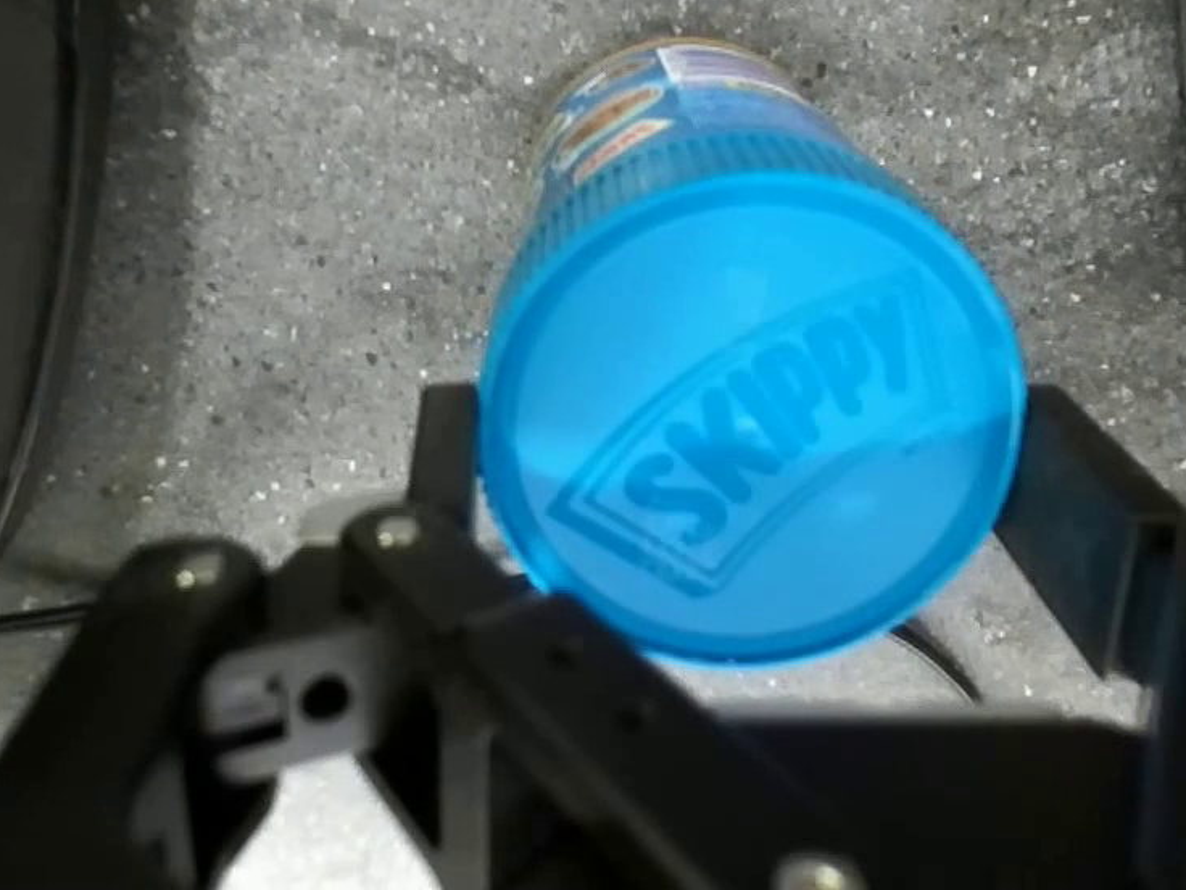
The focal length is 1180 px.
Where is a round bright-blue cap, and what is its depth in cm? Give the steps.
Location: (753, 387)
Edges: (753, 173), (753, 665)
Apparent size = 665 - 173 = 492 px
True size ~ 7.1 cm
Distance = focal length * true size / apparent size = 1180 * 7.1 / 492 = 17.0 cm
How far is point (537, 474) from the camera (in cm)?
16.5
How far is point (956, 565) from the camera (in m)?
0.166
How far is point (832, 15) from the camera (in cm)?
27.1
